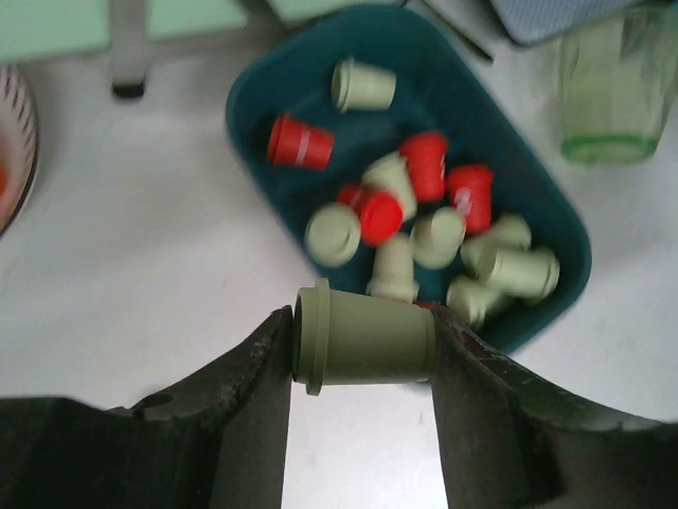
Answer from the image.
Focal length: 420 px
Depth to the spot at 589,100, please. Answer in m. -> That's 0.295 m.
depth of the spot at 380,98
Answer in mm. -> I'd say 310 mm.
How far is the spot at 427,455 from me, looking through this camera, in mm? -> Close to 298 mm.
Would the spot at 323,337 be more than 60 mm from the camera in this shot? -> yes
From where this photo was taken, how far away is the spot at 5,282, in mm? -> Roughly 290 mm from the viewpoint.
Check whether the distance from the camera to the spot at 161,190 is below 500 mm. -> yes
